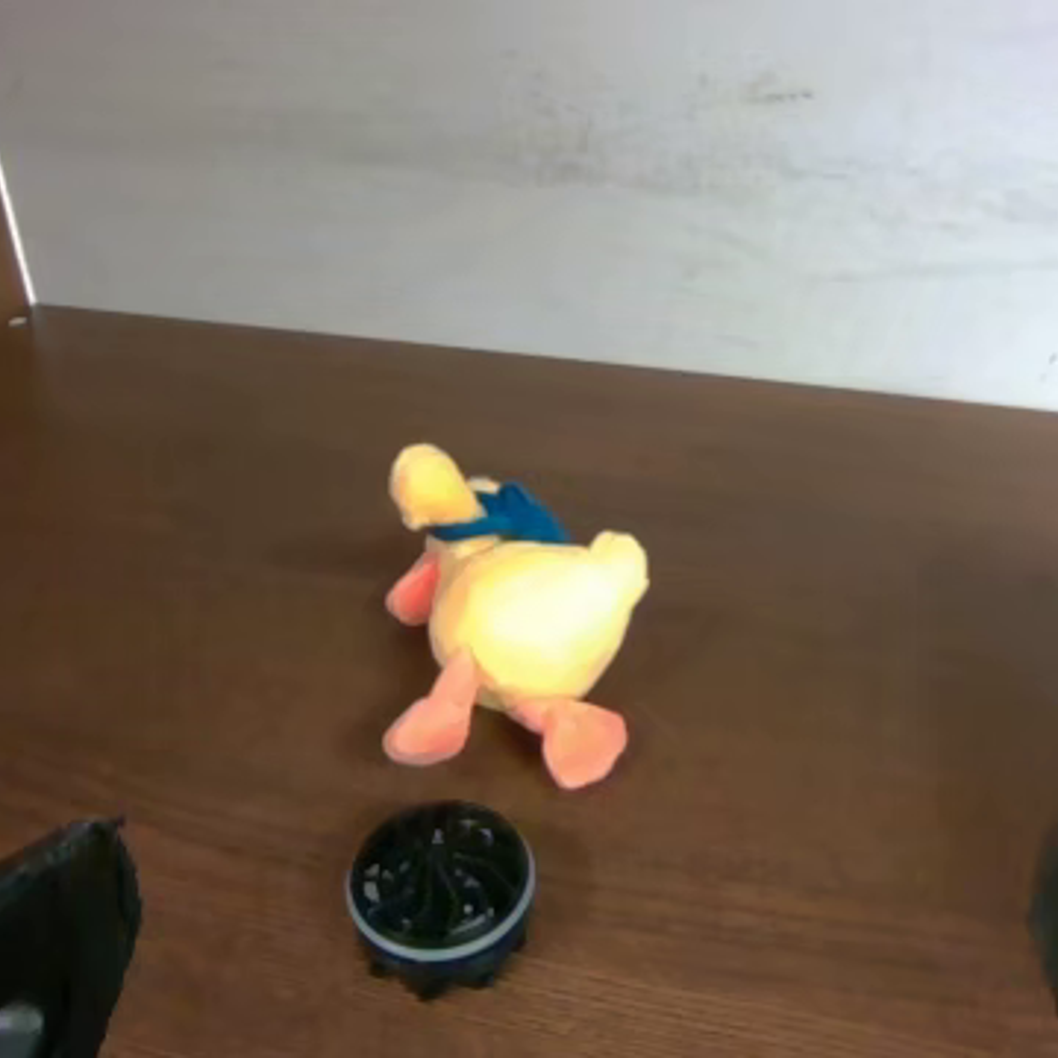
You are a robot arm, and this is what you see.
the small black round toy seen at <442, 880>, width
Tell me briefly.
It's about 4.9 centimetres across.
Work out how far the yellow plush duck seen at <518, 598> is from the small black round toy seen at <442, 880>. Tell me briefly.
About 9.7 centimetres.
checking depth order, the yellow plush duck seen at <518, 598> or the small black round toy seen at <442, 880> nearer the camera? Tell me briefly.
The small black round toy sits closer.
